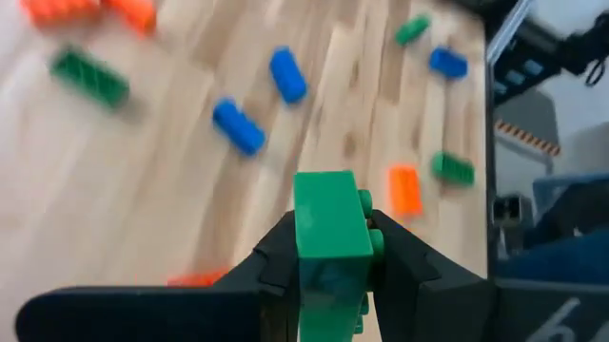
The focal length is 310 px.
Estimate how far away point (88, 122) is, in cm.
31.4
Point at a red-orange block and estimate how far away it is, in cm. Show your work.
Location: (404, 191)
Opposite edges: (400, 166), (408, 214)
Size in the image = √((408 − 400)² + (214 − 166)²) = 49 px
Physical size ≈ 6.7 cm
Distance from the camera = focal length × physical size ÷ size in the image = 310 × 6.7 ÷ 49 = 42.4 cm
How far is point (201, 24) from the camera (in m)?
0.40
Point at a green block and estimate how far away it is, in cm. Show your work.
Location: (83, 71)
Opposite edges: (83, 91), (101, 62)
Size in the image = √((101 − 83)² + (91 − 62)²) = 34 px
Physical size ≈ 3.5 cm
Distance from the camera = focal length × physical size ÷ size in the image = 310 × 3.5 ÷ 34 = 31.9 cm
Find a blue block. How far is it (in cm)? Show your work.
Location: (290, 82)
Opposite edges: (276, 51), (299, 101)
Size in the image = √((299 − 276)² + (101 − 51)²) = 55 px
Physical size ≈ 7.0 cm
Distance from the camera = focal length × physical size ÷ size in the image = 310 × 7.0 ÷ 55 = 39.5 cm
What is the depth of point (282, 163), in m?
0.38
